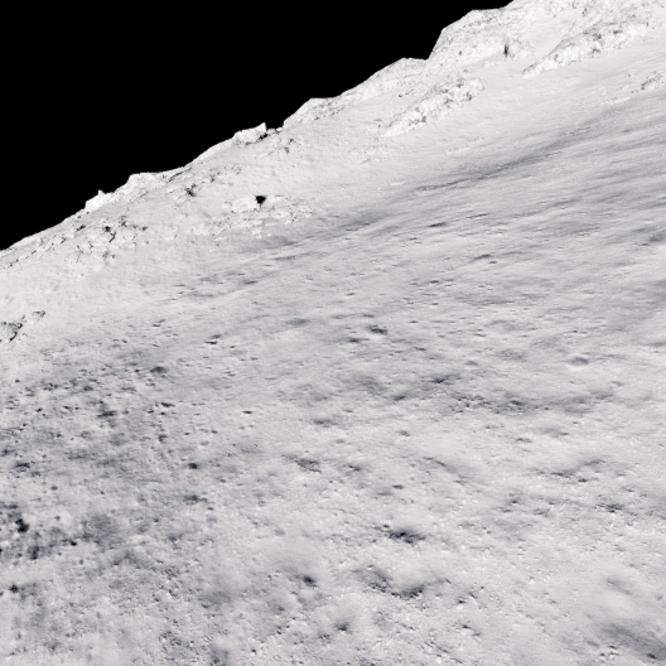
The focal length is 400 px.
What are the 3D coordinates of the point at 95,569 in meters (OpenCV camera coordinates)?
(-5.71, 5.66, 9.72)

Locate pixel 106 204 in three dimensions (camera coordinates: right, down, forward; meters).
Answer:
(-29.57, -16.77, 51.90)

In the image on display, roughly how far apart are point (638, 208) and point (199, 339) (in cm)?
1956

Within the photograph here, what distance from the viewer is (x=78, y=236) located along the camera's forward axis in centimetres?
4167

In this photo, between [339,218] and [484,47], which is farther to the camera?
[484,47]

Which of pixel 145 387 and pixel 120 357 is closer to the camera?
pixel 145 387

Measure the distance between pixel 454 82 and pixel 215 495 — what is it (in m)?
49.7

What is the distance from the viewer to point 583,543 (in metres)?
7.44

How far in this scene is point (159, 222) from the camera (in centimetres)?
3795

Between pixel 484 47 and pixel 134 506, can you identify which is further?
pixel 484 47

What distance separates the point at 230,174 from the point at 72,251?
17.6m

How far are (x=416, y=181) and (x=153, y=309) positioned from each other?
23016 millimetres

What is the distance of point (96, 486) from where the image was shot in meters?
12.2

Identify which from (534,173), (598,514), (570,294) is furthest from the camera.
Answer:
(534,173)

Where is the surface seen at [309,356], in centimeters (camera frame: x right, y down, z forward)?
(-88, 84, 1503)

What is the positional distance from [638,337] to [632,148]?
17.3 meters

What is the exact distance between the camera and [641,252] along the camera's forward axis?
13824mm

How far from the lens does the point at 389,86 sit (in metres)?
54.8

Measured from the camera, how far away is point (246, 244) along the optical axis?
31695 mm

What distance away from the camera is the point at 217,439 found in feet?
41.3

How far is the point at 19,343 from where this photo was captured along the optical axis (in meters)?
28.3

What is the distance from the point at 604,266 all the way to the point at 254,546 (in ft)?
46.0

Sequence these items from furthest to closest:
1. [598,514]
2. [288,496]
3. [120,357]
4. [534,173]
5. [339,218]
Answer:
[339,218], [534,173], [120,357], [288,496], [598,514]
